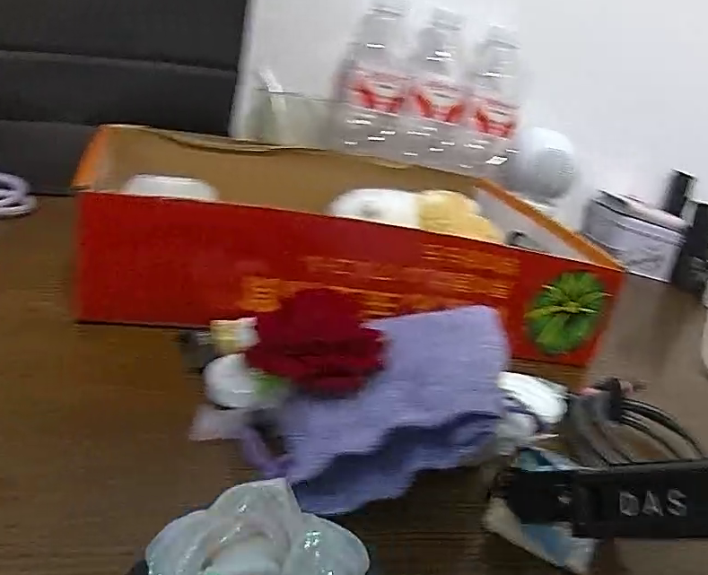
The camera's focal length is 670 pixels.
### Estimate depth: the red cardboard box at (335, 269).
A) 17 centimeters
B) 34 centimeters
B

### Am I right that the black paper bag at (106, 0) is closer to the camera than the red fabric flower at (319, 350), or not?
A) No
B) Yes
A

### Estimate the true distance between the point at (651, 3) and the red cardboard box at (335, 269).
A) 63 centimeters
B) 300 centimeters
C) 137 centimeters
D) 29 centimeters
A

